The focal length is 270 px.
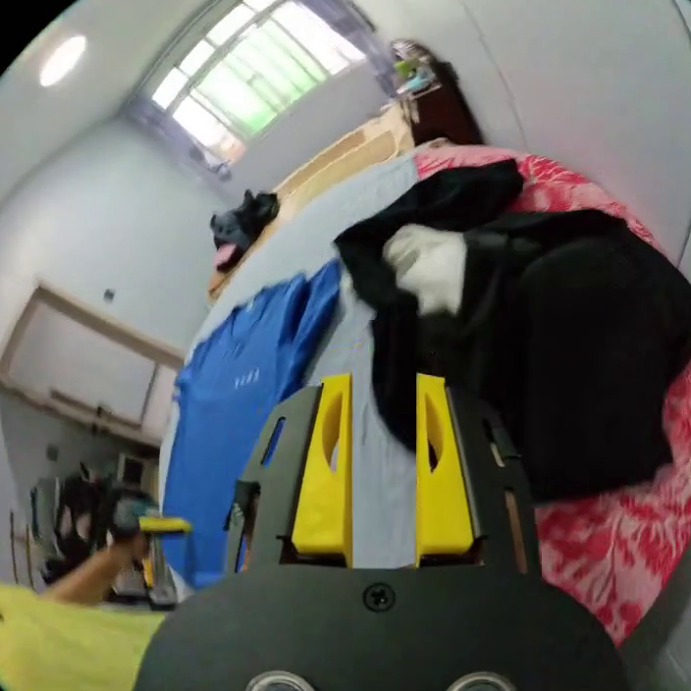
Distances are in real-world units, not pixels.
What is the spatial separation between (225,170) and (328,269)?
3.961 m

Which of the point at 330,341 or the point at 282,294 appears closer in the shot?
the point at 330,341

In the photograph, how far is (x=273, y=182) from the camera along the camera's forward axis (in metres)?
3.329

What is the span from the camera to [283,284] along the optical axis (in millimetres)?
687

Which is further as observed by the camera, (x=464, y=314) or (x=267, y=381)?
(x=267, y=381)

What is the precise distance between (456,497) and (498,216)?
0.414 meters

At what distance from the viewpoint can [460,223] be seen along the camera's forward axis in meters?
0.362

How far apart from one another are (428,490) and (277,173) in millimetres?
4015

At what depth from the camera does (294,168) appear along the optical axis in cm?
309.0

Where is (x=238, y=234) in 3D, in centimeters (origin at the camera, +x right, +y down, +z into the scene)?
(-93.8, -97.3, 222.2)

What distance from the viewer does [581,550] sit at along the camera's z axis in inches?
5.06

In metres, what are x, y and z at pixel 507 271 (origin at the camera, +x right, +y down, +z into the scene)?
(0.115, -0.058, 0.174)

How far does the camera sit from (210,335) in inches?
34.44

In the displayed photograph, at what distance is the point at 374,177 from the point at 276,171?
322.3 cm

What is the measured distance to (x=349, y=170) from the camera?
5.659 ft

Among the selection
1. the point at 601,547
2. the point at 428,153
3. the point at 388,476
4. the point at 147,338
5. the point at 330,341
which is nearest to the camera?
the point at 601,547

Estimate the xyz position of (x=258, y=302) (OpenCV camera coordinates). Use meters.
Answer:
(-0.243, -0.123, 0.752)

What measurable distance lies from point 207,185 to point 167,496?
411.9 cm

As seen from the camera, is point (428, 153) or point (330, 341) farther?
point (428, 153)

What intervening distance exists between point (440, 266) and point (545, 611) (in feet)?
0.858

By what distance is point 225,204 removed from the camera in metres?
3.506

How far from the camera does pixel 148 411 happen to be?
377.5 cm

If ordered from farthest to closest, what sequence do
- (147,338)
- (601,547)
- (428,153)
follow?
(147,338)
(428,153)
(601,547)
